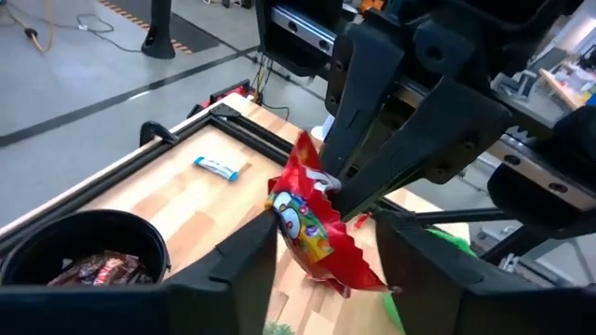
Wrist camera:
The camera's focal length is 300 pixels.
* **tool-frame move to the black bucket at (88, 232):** Left 27.6 centimetres; down 14.5 centimetres; forward 22.7 centimetres.
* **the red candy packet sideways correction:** Left 0.6 centimetres.
